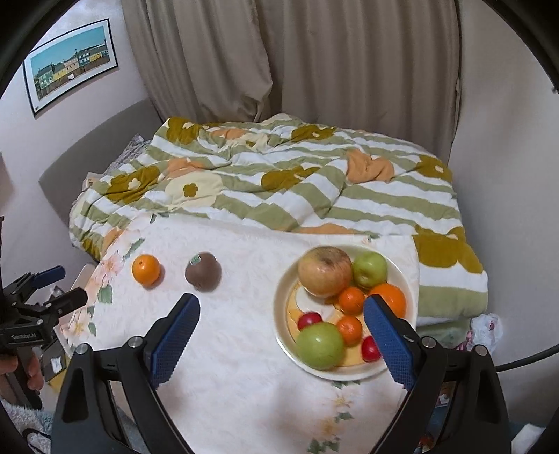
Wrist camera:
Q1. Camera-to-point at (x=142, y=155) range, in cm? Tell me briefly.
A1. 100.8 cm from the camera.

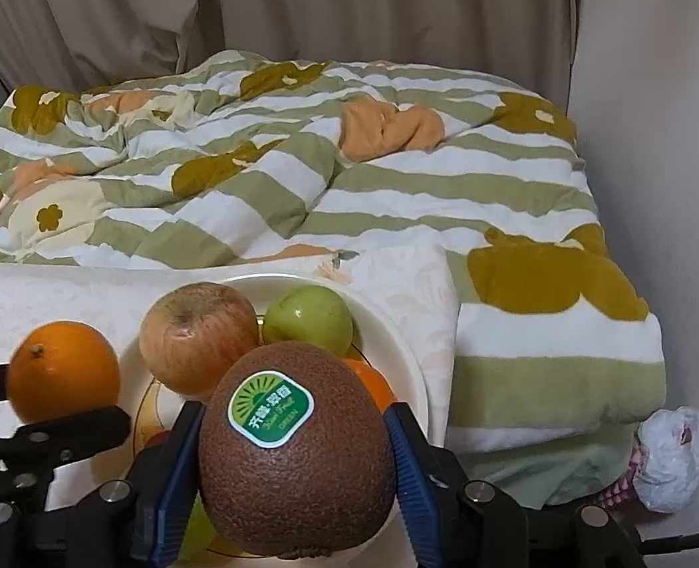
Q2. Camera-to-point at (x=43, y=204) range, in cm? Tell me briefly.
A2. 69.0 cm from the camera.

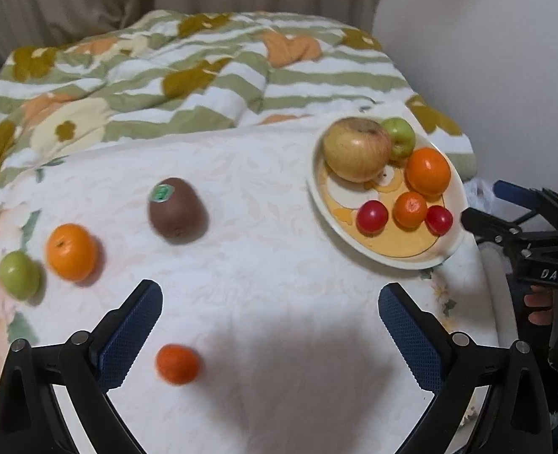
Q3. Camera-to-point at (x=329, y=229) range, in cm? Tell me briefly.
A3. 25.9 cm from the camera.

